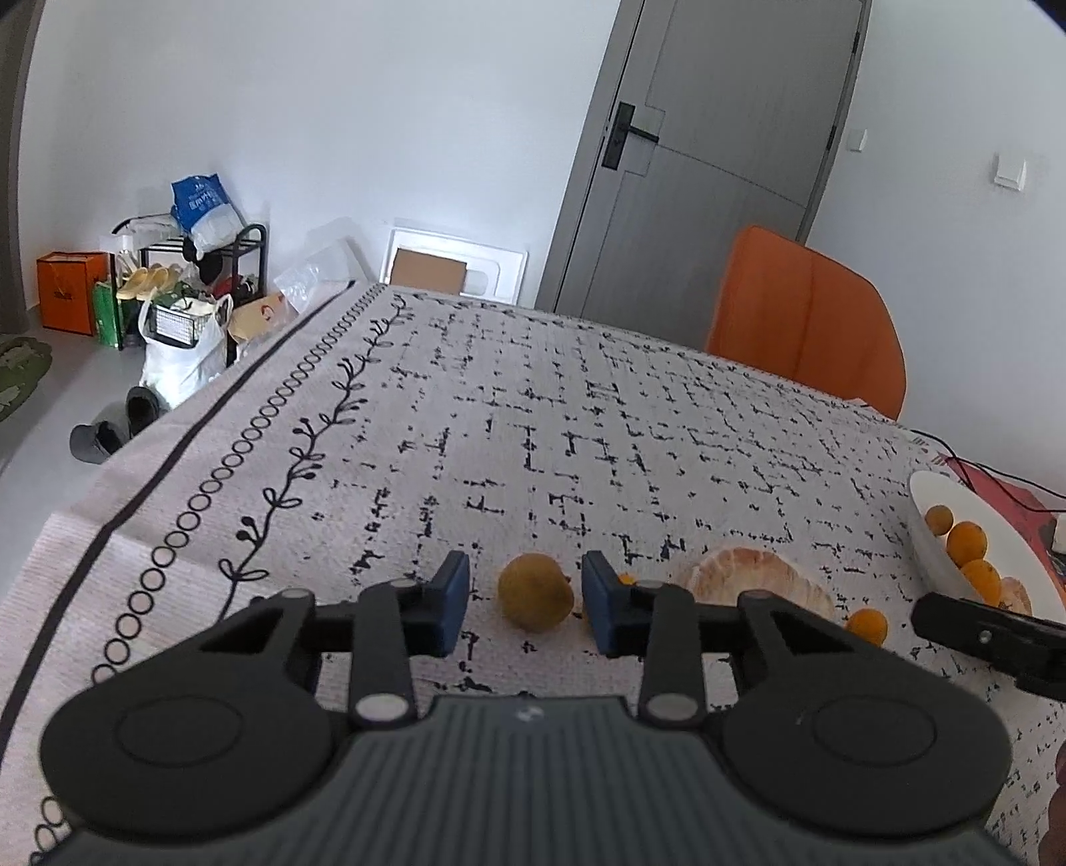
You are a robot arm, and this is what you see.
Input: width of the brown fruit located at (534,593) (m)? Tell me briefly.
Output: Around 0.025 m, I'd say.
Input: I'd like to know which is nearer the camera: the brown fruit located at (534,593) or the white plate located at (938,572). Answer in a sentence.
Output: The brown fruit is nearer.
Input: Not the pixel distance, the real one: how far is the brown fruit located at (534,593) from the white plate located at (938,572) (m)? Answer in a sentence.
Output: It comes to 0.259 m.
